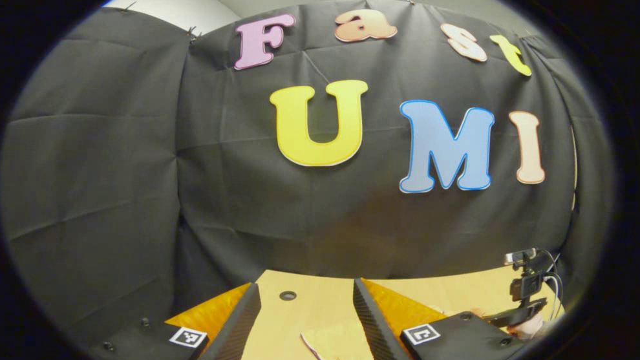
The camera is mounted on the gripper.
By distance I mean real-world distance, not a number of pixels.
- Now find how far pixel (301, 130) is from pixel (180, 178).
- approx 0.622 metres
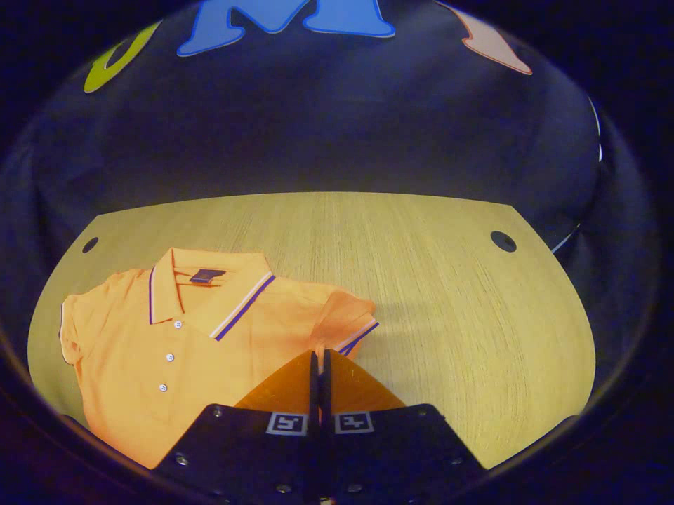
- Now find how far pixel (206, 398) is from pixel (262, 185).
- approx 0.397 metres
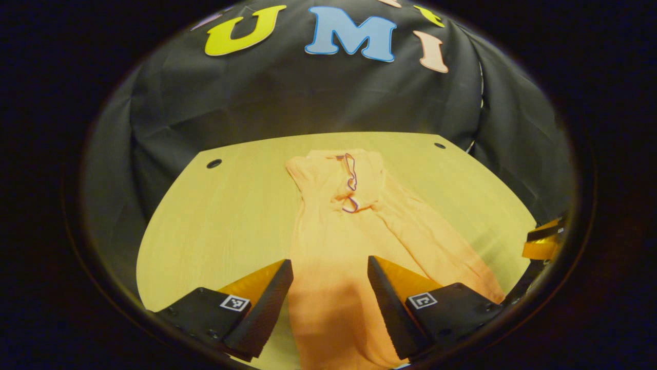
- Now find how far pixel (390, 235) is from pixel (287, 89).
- approx 0.575 metres
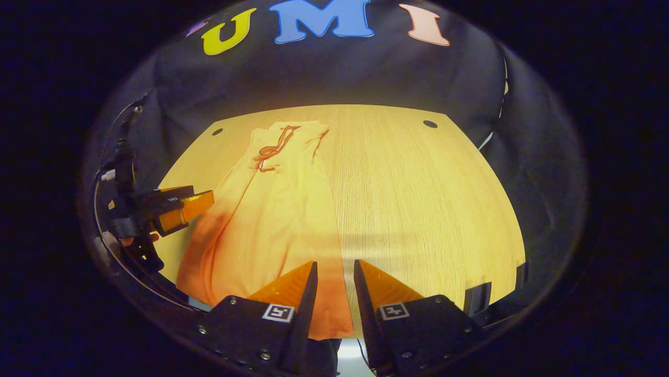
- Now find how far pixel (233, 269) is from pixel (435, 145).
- approx 0.545 metres
